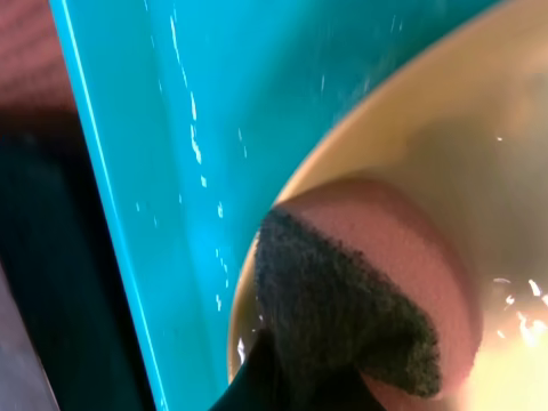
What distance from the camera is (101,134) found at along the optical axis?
0.093m

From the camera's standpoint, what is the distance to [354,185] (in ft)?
0.281

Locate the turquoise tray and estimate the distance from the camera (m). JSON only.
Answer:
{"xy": [160, 136], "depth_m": 0.100}

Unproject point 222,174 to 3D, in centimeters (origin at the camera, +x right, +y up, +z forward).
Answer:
(-1.3, 0.8, 9.8)

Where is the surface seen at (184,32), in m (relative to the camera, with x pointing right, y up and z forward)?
(-0.022, 0.042, 0.091)

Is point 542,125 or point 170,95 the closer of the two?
point 542,125

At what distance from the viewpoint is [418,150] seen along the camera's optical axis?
8.1 cm

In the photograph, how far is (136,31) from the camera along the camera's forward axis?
0.310ft

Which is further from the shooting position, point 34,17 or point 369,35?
point 34,17

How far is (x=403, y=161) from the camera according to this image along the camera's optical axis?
0.083 metres

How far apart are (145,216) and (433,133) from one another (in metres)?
0.075

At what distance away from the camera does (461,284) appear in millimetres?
86

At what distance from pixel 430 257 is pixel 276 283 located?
0.036 metres

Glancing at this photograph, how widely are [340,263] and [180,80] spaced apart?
0.197 ft

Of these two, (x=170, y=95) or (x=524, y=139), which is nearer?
(x=524, y=139)

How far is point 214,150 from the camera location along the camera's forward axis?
0.319ft

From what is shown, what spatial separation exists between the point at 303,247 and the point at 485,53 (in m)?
0.054

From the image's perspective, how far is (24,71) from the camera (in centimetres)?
11.7
